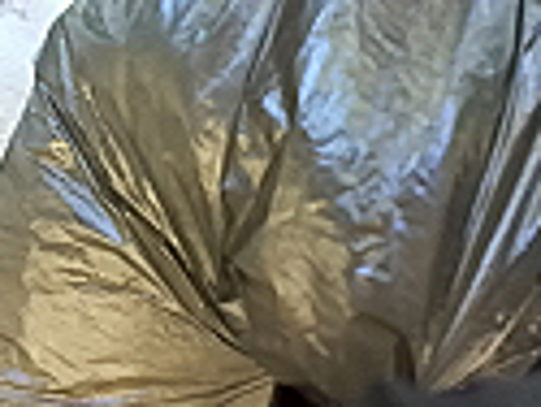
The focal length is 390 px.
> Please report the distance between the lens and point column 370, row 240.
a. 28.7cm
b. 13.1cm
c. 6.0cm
b
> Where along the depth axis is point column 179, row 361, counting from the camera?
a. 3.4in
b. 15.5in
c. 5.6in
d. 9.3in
c
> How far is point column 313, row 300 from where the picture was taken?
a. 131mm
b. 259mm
a
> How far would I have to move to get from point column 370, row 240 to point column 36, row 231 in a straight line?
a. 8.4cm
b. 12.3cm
b
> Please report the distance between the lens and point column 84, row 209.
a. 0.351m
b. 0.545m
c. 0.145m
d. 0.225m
c
